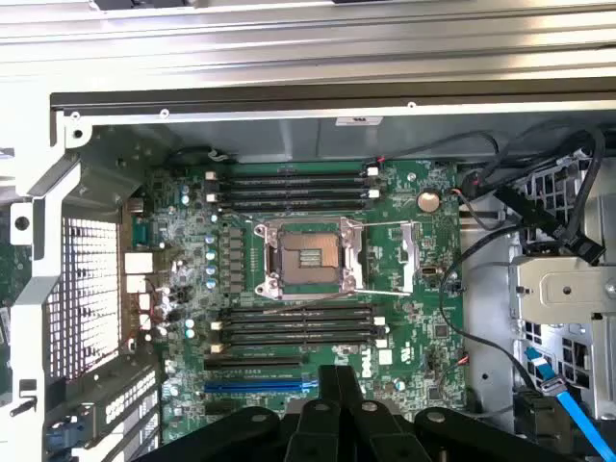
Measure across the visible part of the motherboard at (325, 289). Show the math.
Physical span ≈ 27.6 cm
Edges: (142, 306), (440, 279)
Span in the image = √((440 - 142)² + (306 - 279)²) = 299 px
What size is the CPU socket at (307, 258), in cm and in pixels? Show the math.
Physical span ≈ 8.8 cm
Edges: (264, 259), (358, 258)
Span in the image = √((358 - 264)² + (259 - 258)²) = 94 px
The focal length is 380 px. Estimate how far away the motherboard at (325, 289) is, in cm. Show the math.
Distance from the camera = focal length · physical span / span in the image = 380 · 27.6 / 299 = 35.1 cm
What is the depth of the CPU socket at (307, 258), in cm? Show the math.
Distance from the camera = focal length · physical span / span in the image = 380 · 8.8 / 94 = 35.6 cm
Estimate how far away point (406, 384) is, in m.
0.353
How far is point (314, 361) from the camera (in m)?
0.355
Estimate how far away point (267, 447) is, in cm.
9.5
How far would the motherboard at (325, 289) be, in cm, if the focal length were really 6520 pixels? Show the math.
Distance from the camera = focal length · physical span / span in the image = 6520 · 27.6 / 299 = 601.8 cm
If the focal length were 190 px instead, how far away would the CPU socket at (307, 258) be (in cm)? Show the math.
Distance from the camera = focal length · physical span / span in the image = 190 · 8.8 / 94 = 17.8 cm
